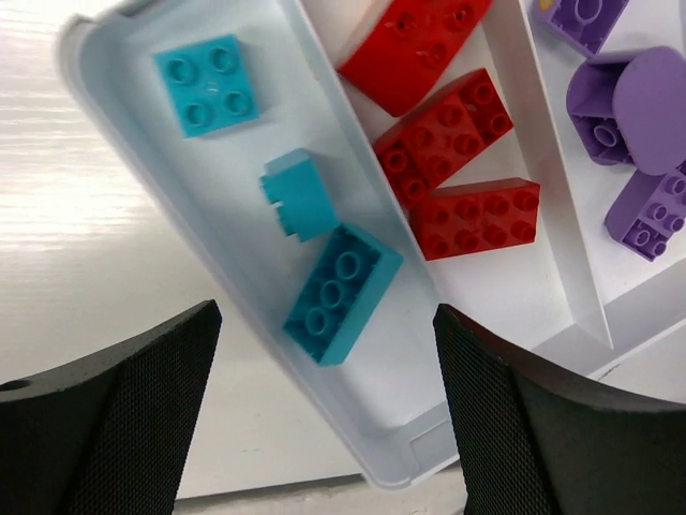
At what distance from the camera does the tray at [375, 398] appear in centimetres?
Roughly 25.4 centimeters from the viewpoint.
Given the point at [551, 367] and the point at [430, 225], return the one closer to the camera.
Going with the point at [551, 367].
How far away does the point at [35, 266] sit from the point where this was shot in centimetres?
That's 19.0 centimeters.
